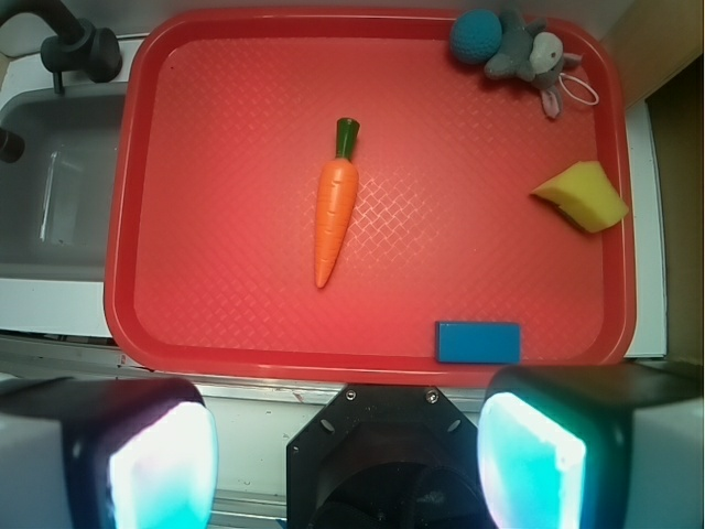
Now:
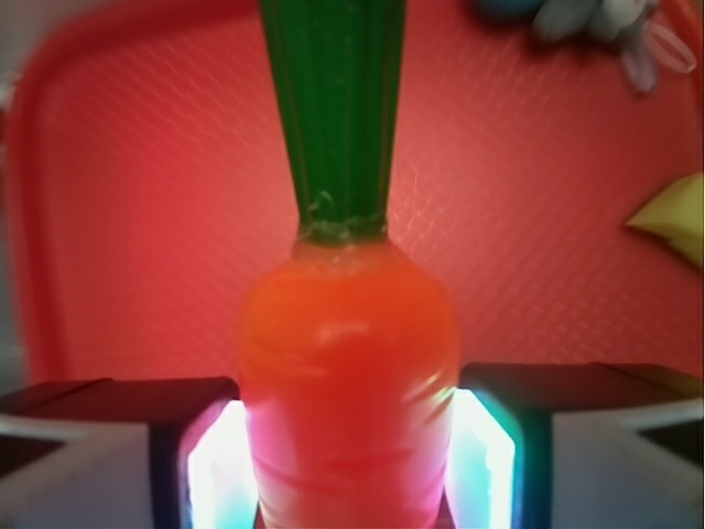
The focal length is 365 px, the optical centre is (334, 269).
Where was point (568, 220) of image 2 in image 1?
[495, 187]
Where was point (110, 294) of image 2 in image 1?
[189, 189]
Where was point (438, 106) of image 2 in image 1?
[422, 107]
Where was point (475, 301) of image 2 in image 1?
[430, 227]
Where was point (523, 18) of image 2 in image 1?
[481, 63]
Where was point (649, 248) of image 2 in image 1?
[547, 212]
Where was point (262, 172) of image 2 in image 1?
[307, 128]
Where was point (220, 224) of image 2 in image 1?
[274, 155]
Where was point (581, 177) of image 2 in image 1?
[505, 162]
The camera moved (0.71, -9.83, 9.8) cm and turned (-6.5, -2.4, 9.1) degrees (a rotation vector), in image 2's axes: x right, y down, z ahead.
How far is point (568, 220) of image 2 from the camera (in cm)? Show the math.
In image 1: (495, 187)
Lens distortion: too large to triangulate
Depth by eye: about 18.9 cm
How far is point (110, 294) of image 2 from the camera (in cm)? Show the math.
In image 1: (189, 189)
Lens distortion: small
Without the rotation = (189, 189) rotated by (6.5, 2.4, -9.1) degrees = (188, 170)
Parallax in y = 170 - 294 = -124 px
Pixels from centre = 170 - 269 = -99 px
Depth = (focal length * move down - pixels from centre * move ahead) / parallax = (365 * (-9.83) - (-99) * 9.8) / (-124) = (-3587.95 - (-970.2)) / (-124) = -2617.75 / (-124) = 21.1 cm
